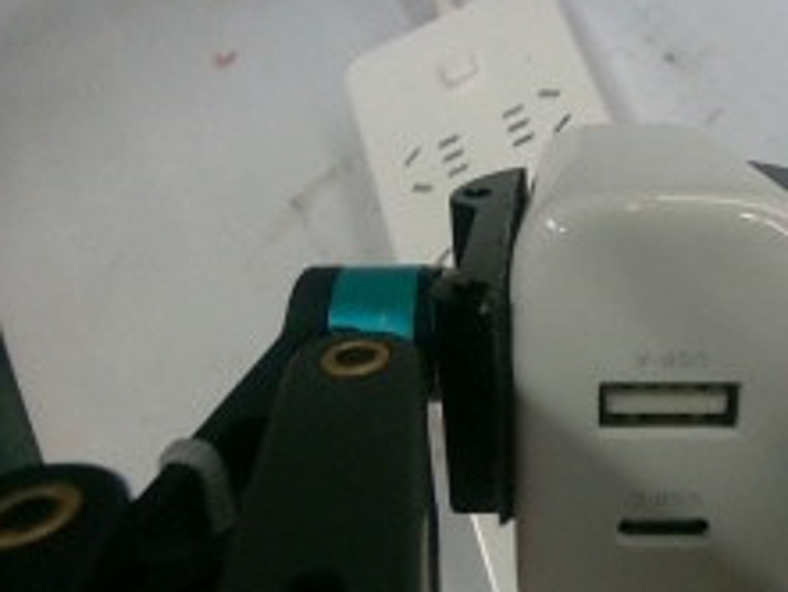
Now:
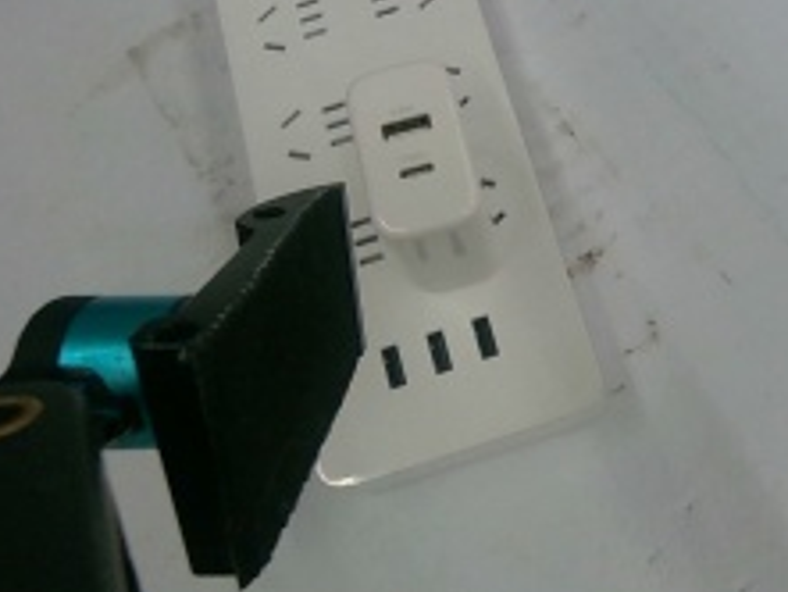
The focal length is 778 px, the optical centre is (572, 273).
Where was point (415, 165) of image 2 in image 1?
moved
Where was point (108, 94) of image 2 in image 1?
[276, 244]
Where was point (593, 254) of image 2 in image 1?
hidden
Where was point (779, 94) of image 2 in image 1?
out of view
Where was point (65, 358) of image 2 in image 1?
on the gripper
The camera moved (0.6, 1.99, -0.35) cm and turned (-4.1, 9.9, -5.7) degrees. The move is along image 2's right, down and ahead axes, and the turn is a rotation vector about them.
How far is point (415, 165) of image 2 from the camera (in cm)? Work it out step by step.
Match in image 1: it moved, so can't triangulate
Depth by eye ~ 22.7 cm
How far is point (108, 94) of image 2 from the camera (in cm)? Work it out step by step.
Match in image 1: (276, 244)
Lens distortion: small
With the camera's turn undone = (276, 244) rotated by (4.1, -9.9, 5.7) degrees = (115, 144)
Disparity in y = 144 - 94 = 50 px
Pixels from centre = 144 - 273 = -129 px
Depth = (focal length * move down - pixels from centre * move ahead) / disparity = (778 * 1.99 - (-129) * (-0.35)) / 50 = (1548.22 - 45.15) / 50 = 1503.07 / 50 = 30.1 cm
